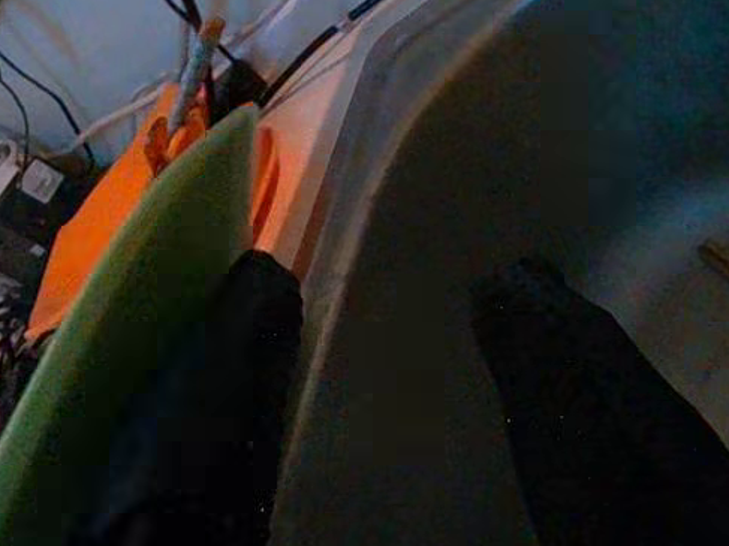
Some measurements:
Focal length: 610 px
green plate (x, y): (x=124, y=353)
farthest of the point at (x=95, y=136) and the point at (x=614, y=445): point at (x=95, y=136)
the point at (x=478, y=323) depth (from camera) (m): 0.100
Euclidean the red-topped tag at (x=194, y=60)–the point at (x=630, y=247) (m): Not in the image.
